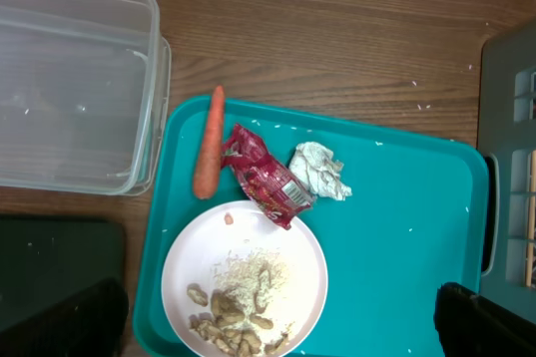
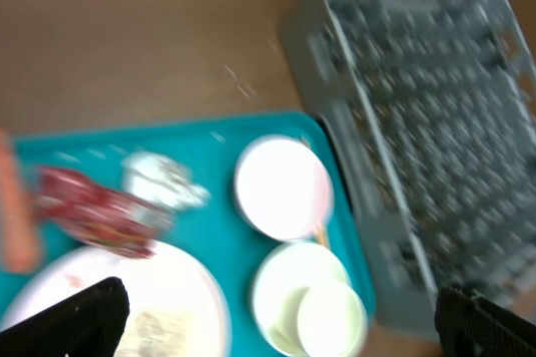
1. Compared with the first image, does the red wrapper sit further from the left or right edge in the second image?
right
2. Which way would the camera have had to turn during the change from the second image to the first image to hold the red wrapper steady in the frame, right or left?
right
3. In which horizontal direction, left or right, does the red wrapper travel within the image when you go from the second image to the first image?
right
